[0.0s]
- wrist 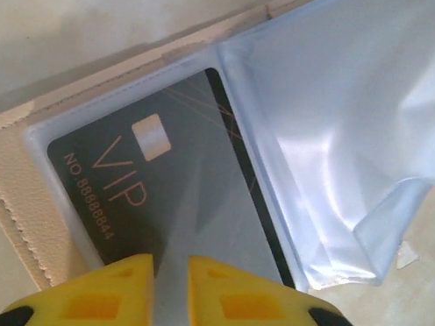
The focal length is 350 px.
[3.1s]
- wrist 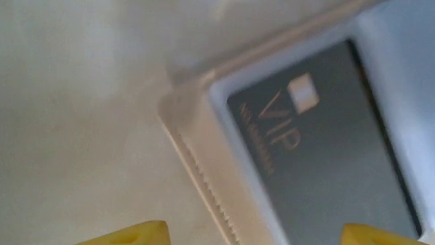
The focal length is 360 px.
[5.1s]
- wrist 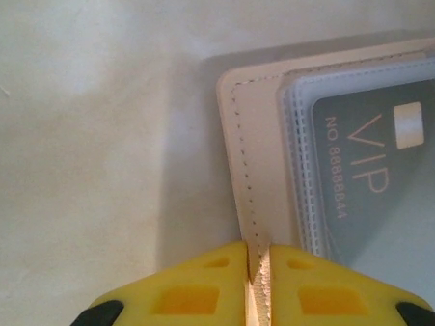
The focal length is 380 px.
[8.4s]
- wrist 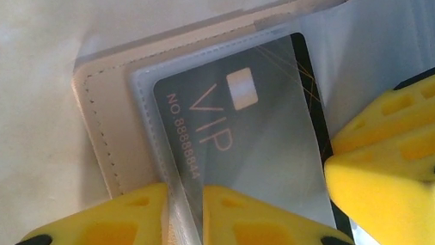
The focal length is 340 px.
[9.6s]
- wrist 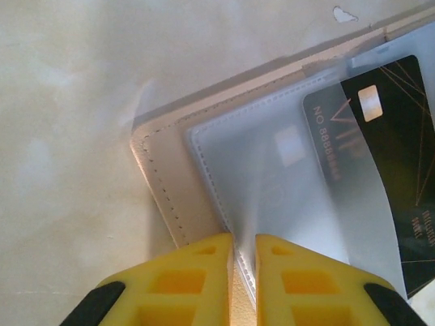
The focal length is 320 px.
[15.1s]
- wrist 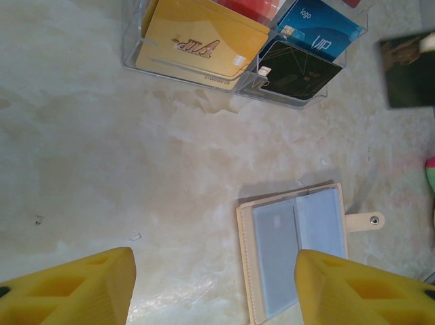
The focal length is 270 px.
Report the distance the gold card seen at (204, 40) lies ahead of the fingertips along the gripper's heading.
approx. 13.5 centimetres
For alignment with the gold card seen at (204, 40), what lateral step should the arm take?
left: 0.8 centimetres
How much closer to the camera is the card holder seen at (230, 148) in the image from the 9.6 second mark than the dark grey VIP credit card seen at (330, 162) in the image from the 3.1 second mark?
3.2 centimetres
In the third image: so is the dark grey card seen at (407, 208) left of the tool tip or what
no
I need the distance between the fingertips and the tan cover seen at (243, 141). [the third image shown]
approx. 3.1 centimetres
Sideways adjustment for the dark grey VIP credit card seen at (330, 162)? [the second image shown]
right: 2.7 centimetres
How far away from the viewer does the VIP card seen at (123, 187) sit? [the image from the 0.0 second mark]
approx. 9.5 centimetres
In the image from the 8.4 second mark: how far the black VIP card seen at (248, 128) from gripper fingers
approx. 2.9 centimetres
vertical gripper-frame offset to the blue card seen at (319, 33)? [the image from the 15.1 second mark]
up: 7.3 centimetres
